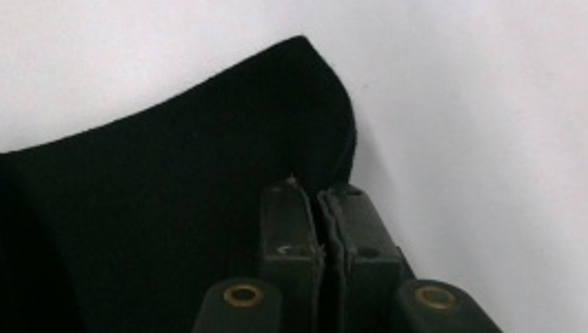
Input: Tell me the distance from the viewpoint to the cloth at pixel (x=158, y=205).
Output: about 9.8cm
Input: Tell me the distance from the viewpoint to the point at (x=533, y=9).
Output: about 15.8cm
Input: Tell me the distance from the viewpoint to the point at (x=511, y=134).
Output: about 14.6cm
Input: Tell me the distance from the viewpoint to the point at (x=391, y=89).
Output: about 14.3cm
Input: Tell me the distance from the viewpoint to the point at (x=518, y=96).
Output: about 14.9cm
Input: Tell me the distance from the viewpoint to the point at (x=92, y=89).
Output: about 12.8cm
